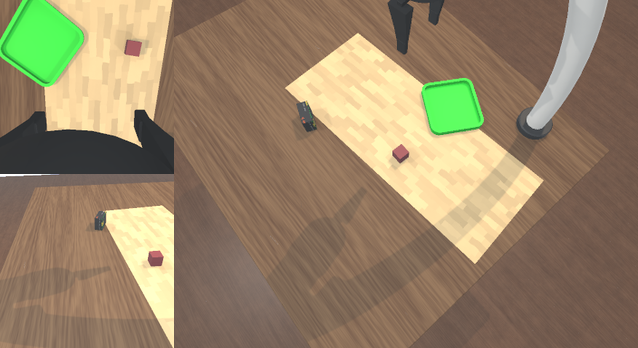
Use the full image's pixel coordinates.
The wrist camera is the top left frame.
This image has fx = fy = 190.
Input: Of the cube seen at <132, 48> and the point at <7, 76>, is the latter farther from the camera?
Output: yep
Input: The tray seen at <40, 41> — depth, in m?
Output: Approximately 0.456 m.
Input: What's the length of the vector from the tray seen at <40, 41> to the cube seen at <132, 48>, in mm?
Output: Close to 205 mm.
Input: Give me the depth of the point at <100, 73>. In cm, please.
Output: Roughly 46.7 cm from the viewpoint.
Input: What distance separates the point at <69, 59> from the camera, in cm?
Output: About 44.9 cm.
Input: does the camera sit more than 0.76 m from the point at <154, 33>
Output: nope
